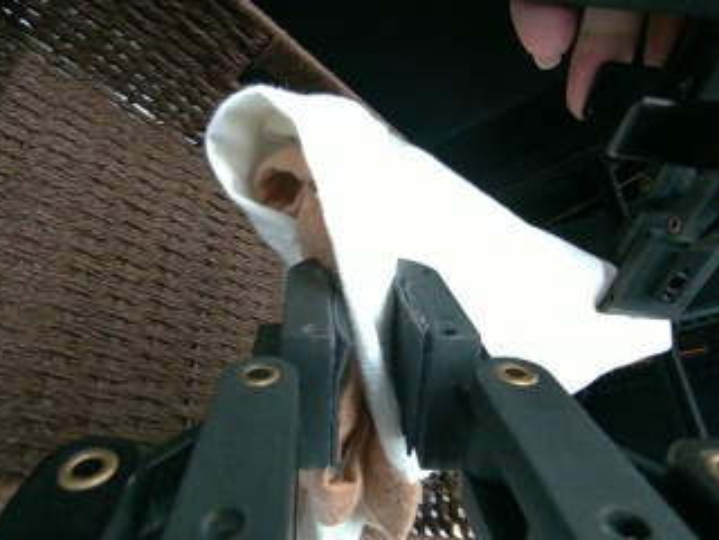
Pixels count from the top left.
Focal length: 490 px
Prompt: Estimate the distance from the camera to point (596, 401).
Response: Roughly 63.8 inches from the viewpoint.

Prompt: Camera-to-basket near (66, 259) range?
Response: Roughly 10.0 inches from the viewpoint.

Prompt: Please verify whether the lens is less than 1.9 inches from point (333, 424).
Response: No.

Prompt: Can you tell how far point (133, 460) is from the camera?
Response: Roughly 2.3 inches from the viewpoint.

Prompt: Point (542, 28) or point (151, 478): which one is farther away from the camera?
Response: I'd go with point (542, 28).

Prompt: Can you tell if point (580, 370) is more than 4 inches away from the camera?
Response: Yes.

